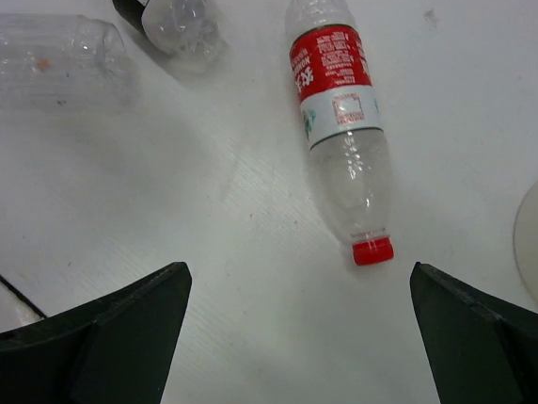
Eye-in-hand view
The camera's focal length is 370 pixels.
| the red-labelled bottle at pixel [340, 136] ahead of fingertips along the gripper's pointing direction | 147 millimeters |
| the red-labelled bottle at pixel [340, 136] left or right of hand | right |
